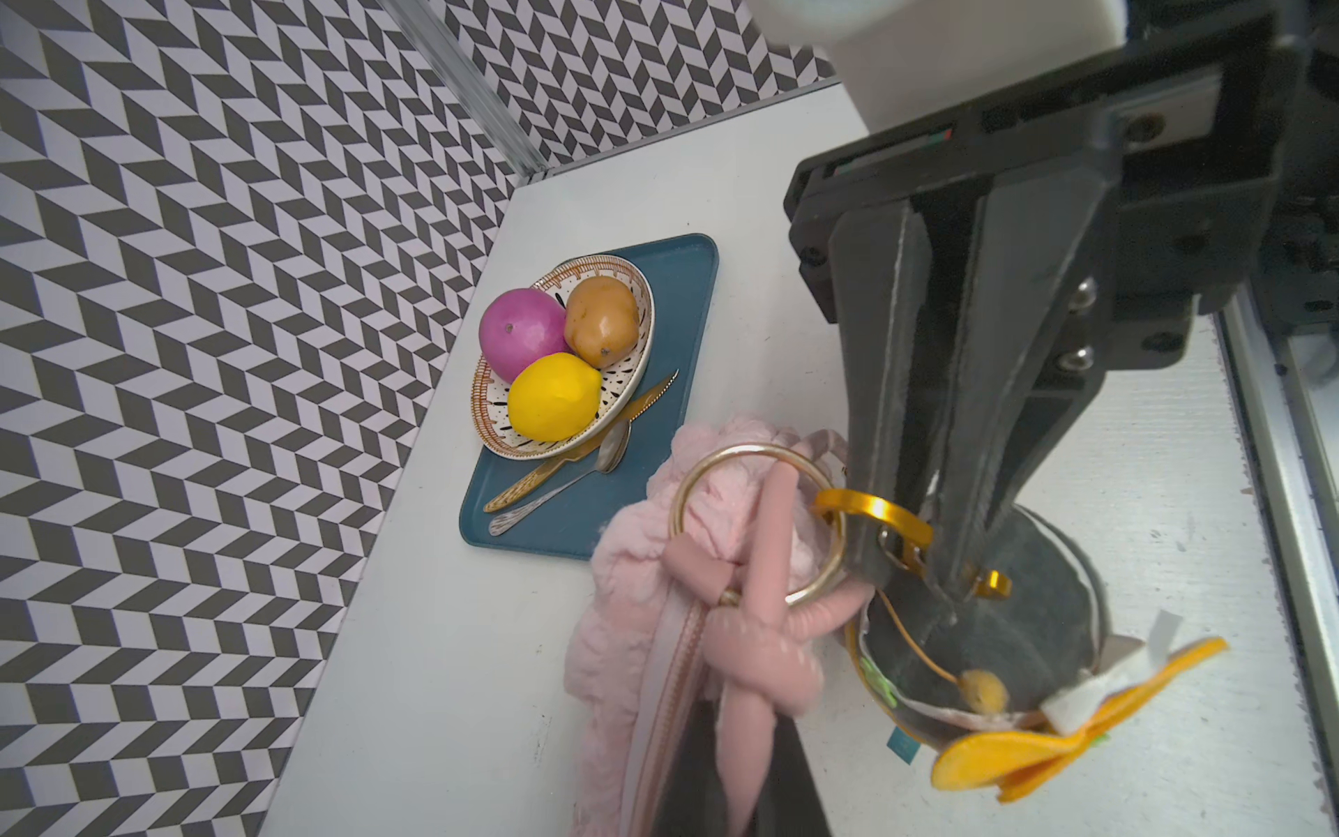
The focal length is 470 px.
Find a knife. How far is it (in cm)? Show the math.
Location: (532, 480)
Opposite edges: (487, 512), (669, 386)
Span in the image = √((669 - 487)² + (512 - 386)²) = 221 px
Actual span ≈ 19.7 cm
Depth = focal length × actual span / span in the image = 470 × 19.7 / 221 = 41.9 cm
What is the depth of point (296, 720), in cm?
44.1
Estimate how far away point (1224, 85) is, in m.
0.086
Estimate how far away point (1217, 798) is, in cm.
20.0
